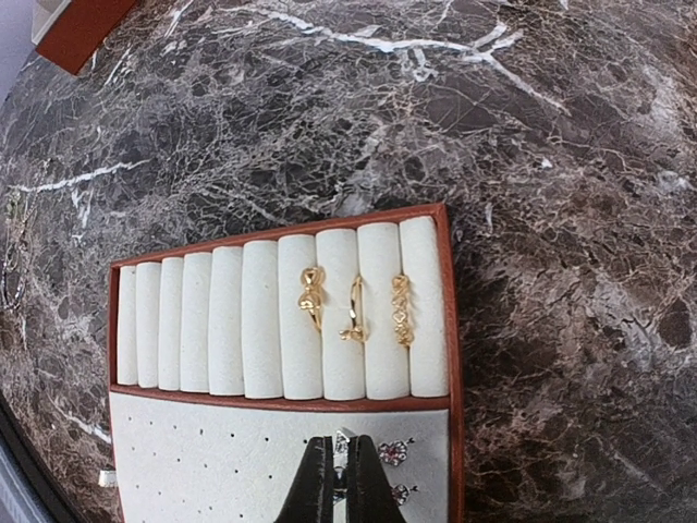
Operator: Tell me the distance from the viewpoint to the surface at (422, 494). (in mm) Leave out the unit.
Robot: 96
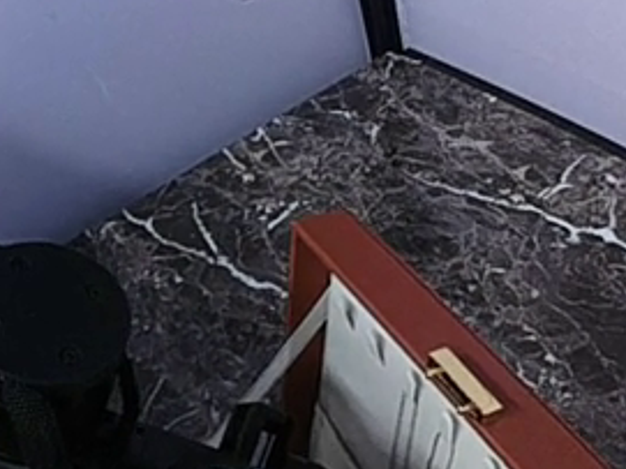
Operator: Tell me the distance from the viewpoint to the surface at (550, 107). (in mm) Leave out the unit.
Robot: 752
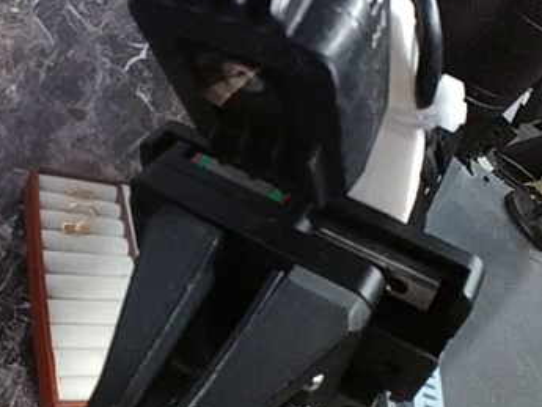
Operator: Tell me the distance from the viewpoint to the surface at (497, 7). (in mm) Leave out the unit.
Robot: 139
